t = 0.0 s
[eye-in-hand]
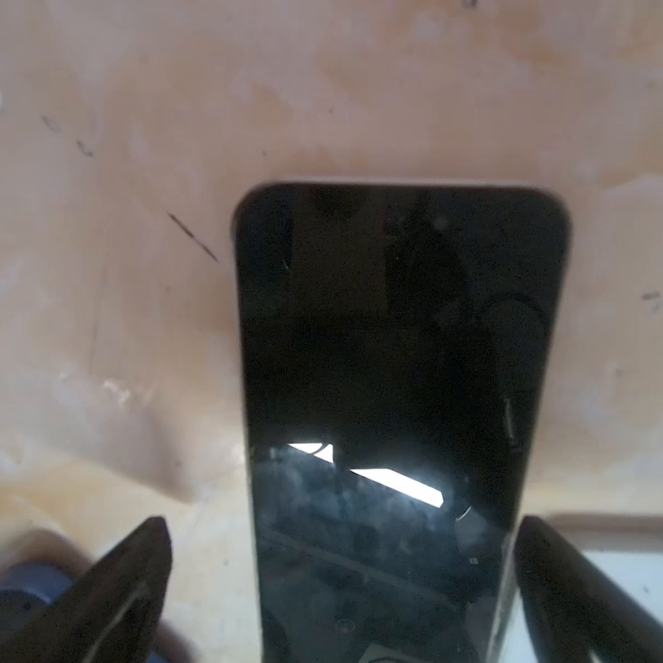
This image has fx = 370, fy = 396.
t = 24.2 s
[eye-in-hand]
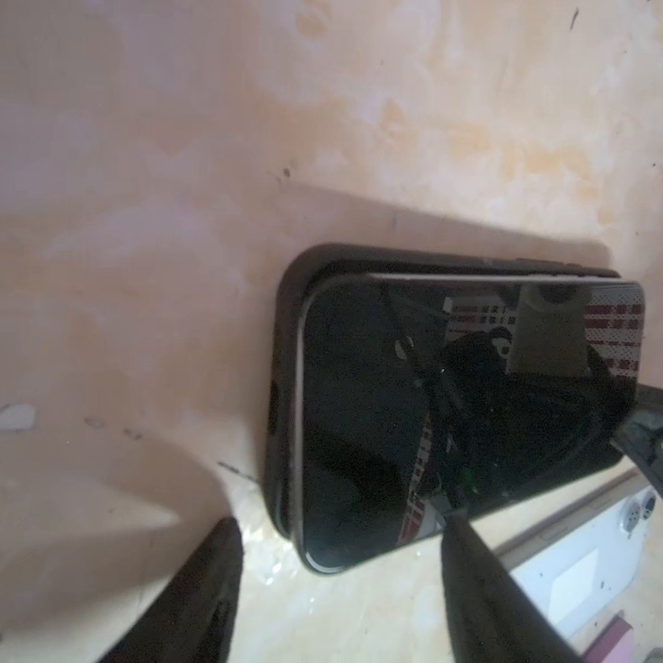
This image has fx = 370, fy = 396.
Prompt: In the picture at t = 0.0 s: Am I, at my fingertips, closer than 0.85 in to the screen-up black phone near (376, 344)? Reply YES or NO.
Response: NO

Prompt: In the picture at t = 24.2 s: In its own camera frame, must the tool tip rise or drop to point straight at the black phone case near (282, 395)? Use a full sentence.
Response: To aim directly at the black phone case near (282, 395), the end effector must shift, in its own camera frame, up.

